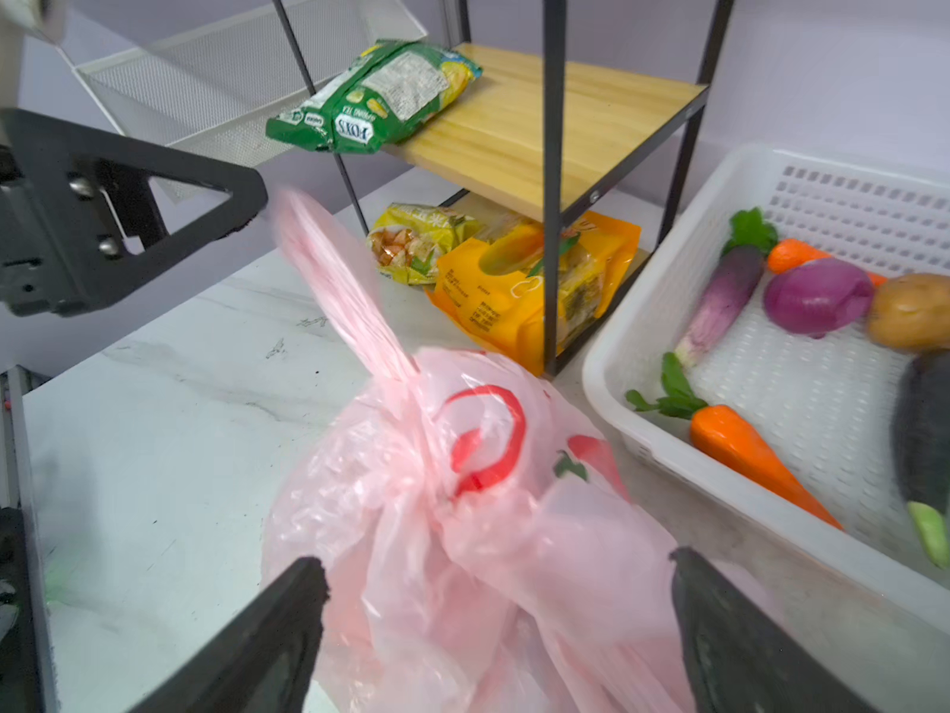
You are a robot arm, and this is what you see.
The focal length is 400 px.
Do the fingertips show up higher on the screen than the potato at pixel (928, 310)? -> no
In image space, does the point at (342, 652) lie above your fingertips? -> no
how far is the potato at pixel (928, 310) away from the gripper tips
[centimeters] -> 41.0 centimeters
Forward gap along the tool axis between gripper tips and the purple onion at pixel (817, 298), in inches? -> 9.7 inches
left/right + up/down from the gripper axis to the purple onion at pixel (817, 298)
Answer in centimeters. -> 27.2 centimeters to the right, then 2.8 centimeters down
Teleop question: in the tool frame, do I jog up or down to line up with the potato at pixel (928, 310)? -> down
